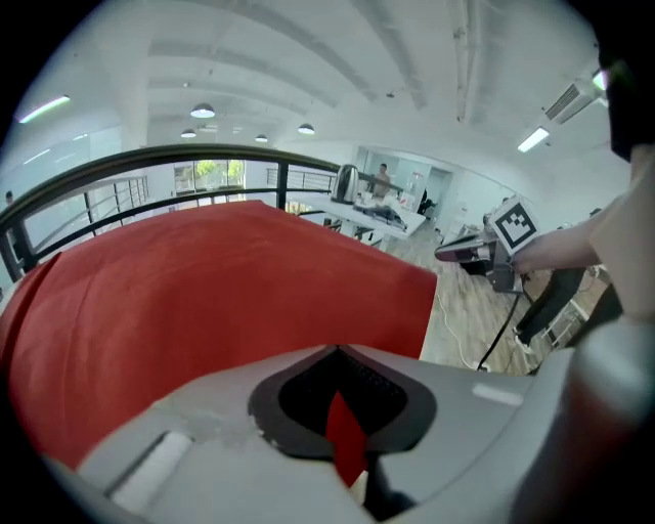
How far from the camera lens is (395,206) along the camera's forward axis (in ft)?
2.537

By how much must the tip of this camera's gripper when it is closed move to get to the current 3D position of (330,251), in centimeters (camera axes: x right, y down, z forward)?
(-1.6, -9.0, 23.4)

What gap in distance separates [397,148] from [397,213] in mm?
4757

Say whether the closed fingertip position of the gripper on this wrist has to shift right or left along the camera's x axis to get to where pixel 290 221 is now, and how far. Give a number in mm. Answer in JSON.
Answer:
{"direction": "left", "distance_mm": 148}

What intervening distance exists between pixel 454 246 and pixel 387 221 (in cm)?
36.7

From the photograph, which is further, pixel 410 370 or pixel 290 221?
pixel 290 221

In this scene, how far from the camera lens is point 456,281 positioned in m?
2.167

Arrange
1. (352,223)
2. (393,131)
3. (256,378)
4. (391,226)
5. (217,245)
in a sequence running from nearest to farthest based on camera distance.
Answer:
(256,378)
(217,245)
(391,226)
(352,223)
(393,131)

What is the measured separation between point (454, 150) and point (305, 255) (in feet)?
17.538

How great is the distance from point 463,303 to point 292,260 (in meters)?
2.415

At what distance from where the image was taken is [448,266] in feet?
8.462

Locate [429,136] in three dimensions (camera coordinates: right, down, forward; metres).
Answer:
(2.671, -3.671, 3.123)

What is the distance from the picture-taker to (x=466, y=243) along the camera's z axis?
241mm

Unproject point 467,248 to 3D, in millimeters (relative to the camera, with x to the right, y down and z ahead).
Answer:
(241, -36, 227)

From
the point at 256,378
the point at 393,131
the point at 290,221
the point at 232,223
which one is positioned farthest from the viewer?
the point at 393,131

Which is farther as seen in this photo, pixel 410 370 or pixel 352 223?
pixel 352 223

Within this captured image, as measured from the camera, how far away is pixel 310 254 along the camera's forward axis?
0.311m

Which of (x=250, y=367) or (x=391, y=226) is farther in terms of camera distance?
(x=391, y=226)

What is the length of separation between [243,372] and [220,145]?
0.888 metres

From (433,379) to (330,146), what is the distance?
6.469m

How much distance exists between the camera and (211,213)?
437 mm

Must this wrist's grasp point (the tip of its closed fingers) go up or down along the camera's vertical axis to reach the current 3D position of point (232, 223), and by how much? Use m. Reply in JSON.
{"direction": "up", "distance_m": 0.180}

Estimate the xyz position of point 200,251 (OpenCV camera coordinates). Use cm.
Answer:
(-26.3, -3.3, 24.9)

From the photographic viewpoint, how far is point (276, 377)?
66 millimetres

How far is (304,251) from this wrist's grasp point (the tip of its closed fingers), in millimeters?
237

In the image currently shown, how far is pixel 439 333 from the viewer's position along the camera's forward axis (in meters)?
1.323

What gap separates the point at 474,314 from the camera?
1.568 meters
